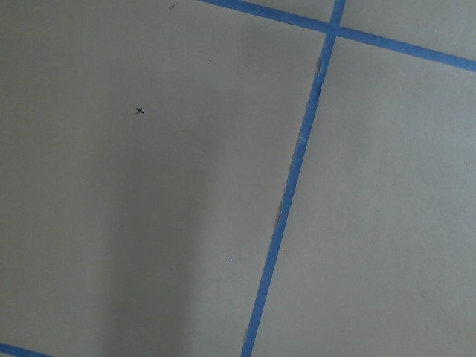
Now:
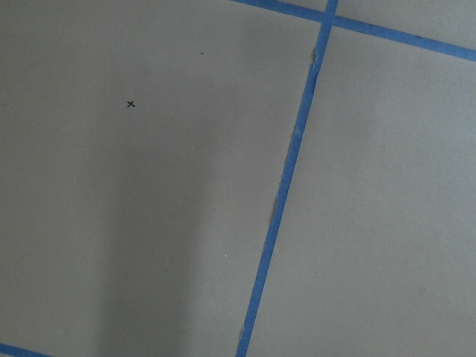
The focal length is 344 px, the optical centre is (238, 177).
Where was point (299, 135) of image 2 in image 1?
[304, 142]
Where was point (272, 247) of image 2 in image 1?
[277, 251]
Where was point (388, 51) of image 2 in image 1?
[391, 61]
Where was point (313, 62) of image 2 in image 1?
[318, 71]
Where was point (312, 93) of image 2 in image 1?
[316, 101]
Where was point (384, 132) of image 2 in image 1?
[386, 139]
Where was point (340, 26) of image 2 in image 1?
[344, 37]
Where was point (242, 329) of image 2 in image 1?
[247, 332]
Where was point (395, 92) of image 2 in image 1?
[397, 101]
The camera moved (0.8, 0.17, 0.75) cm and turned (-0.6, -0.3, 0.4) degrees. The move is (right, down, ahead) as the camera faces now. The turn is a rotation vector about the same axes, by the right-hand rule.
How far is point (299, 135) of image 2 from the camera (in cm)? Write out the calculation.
Match in image 1: (304, 142)
Lens distortion: small
Corrected for the turn = (304, 142) rotated by (0.6, 0.3, -0.4) degrees = (306, 138)
Disparity in x = 306 - 299 = 7 px, too small to triangulate
Depth by eye ~ 34.2 cm
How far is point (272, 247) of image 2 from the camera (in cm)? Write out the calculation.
Match in image 1: (277, 251)
Lens distortion: small
Corrected for the turn = (277, 251) rotated by (0.6, 0.3, -0.4) degrees = (279, 247)
Disparity in x = 279 - 272 = 7 px, too small to triangulate
Depth by eye ~ 34.9 cm
